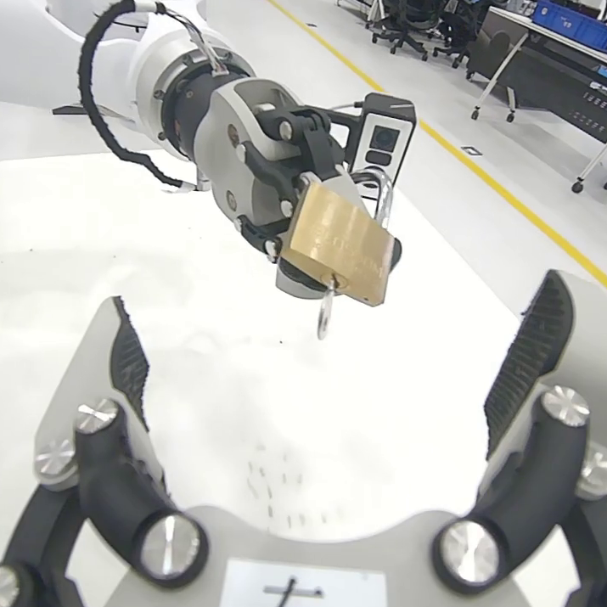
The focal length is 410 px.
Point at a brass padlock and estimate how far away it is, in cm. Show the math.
Position in the image: (332, 238)
Opposite edges: (321, 283), (364, 208)
Apparent size = √((364 - 321)² + (283 - 208)²) = 86 px
True size ≈ 3.5 cm
Distance = focal length × true size / apparent size = 410 × 3.5 / 86 = 16.7 cm
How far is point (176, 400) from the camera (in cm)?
36.3
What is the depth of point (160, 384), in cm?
37.2
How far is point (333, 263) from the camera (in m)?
0.151
